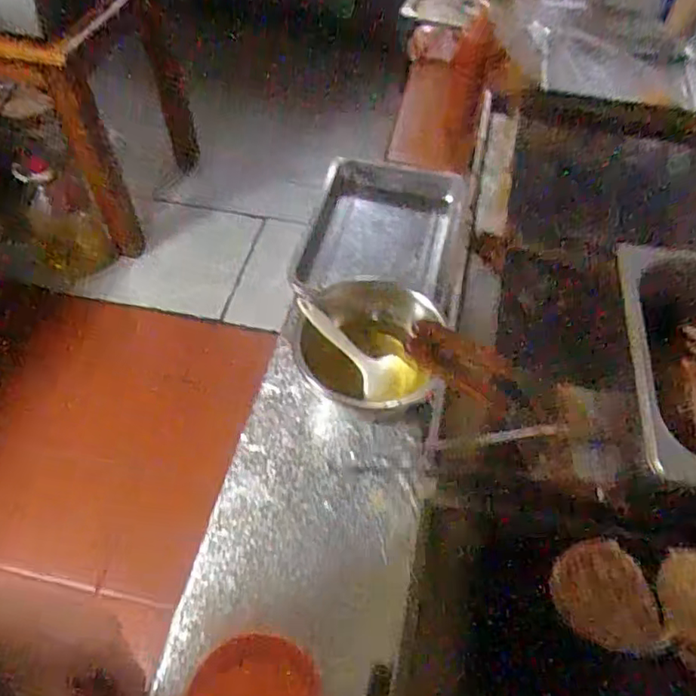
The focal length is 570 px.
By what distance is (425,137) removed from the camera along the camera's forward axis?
3.292 ft

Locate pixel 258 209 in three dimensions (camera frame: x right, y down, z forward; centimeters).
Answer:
(-30.1, -46.6, 193.0)

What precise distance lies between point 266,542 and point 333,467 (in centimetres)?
12.9

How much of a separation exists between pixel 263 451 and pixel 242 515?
0.09 meters

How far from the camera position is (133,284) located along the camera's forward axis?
6.413 ft

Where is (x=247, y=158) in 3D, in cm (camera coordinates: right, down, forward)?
(-29.6, -56.1, 169.4)

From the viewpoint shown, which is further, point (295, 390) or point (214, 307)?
point (214, 307)

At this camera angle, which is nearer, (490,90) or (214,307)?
(490,90)

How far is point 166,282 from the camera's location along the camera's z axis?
6.647ft

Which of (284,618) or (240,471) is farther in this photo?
(240,471)

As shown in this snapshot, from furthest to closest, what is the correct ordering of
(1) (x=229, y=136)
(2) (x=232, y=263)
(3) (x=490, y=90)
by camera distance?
(2) (x=232, y=263)
(1) (x=229, y=136)
(3) (x=490, y=90)

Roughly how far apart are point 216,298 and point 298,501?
55.64 inches

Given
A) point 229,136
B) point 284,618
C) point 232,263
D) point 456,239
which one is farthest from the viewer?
point 232,263

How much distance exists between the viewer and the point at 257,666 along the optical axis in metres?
0.64

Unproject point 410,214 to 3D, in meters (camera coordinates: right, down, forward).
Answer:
(0.109, -0.233, 1.003)

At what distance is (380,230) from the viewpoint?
1.02 meters

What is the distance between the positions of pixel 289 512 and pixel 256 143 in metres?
1.15

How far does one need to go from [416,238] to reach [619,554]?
59.5cm

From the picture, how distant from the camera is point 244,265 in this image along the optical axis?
2062 mm

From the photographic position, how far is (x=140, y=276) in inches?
75.97

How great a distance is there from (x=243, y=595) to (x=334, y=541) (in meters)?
0.13

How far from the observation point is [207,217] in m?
2.04

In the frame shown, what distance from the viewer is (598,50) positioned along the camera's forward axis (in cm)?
83.1
